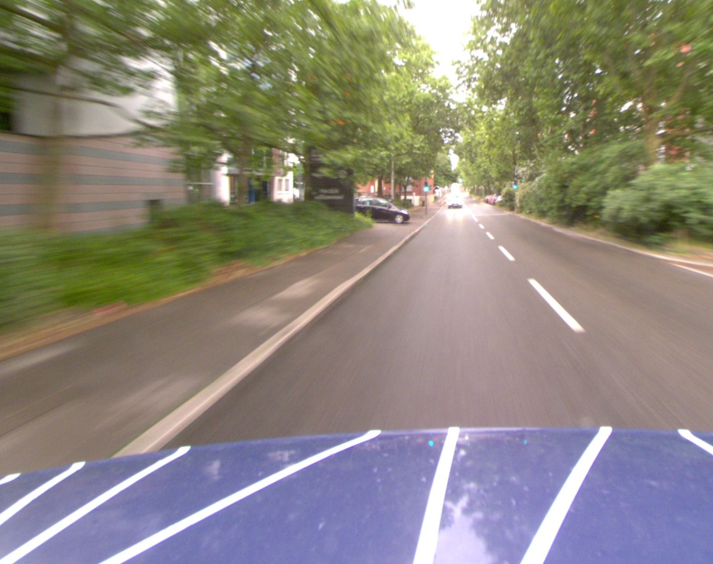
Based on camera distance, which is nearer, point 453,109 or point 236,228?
point 236,228

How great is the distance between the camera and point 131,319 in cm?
693

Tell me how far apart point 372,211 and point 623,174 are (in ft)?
39.8

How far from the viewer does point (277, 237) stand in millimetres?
11983

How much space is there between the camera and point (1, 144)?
1221 centimetres

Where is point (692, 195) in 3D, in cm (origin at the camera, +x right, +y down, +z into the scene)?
(802, -192, 914)

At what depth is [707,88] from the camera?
41.7 ft

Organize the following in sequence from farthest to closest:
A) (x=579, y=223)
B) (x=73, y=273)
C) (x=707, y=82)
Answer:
(x=579, y=223) > (x=707, y=82) > (x=73, y=273)

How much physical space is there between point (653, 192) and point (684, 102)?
6.71 m

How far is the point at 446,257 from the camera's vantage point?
12.6 meters

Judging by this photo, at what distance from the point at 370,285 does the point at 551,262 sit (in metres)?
4.72

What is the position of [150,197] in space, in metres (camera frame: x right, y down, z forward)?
(-6.81, -3.03, 17.19)

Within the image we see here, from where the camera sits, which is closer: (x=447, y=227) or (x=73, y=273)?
(x=73, y=273)

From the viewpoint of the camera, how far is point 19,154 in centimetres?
1274

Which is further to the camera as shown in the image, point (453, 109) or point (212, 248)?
point (453, 109)

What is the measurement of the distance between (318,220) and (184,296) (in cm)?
799

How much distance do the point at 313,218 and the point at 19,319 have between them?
10351 millimetres

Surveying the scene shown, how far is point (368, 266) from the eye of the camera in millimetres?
11428

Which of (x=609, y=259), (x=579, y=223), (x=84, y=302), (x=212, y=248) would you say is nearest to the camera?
(x=84, y=302)

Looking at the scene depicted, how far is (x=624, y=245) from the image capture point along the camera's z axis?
39.8 ft

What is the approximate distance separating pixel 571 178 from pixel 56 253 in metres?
16.0

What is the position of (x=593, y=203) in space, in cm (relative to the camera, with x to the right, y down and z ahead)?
(861, -269, 1469)

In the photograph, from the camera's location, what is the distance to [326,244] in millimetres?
14411
